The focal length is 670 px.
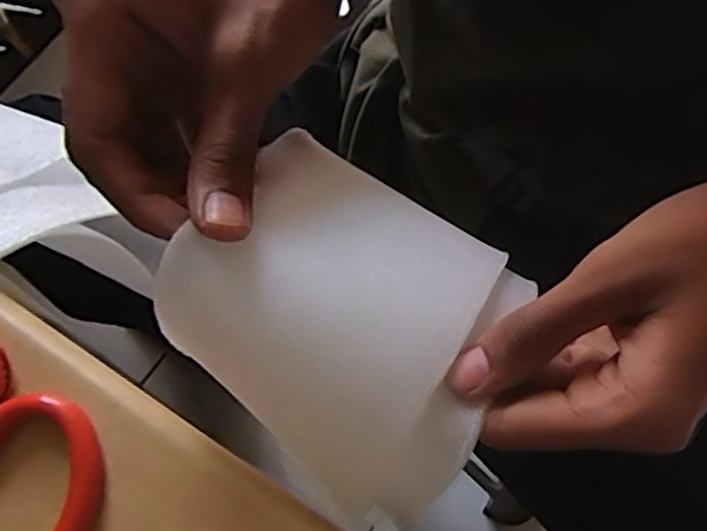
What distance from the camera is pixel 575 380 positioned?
0.194m

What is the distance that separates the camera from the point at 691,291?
0.174 m

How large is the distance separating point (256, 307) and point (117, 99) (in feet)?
0.246

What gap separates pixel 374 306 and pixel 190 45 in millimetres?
97

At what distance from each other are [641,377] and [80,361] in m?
0.206

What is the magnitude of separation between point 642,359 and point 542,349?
0.098ft

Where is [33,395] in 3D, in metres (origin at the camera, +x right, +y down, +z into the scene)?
(-0.115, 0.048, 0.261)

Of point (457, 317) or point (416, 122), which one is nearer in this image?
point (457, 317)

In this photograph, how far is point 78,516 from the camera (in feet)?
0.798

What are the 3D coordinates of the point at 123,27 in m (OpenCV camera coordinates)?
(-0.066, -0.070, 0.209)

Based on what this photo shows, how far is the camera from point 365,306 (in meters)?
0.214

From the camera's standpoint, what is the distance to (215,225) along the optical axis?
207 mm

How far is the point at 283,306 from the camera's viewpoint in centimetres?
21.3

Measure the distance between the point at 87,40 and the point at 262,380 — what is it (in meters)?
0.112

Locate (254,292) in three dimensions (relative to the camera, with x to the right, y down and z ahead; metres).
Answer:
(-0.029, 0.009, 0.212)

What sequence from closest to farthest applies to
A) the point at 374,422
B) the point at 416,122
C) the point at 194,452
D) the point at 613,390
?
the point at 613,390 → the point at 374,422 → the point at 194,452 → the point at 416,122

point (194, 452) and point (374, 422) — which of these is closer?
point (374, 422)

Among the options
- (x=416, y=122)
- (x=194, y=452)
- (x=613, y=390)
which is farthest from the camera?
(x=416, y=122)

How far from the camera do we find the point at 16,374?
26.3cm

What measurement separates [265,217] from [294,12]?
2.62 inches

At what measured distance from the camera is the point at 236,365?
21.8 cm

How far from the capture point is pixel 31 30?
4.160 ft
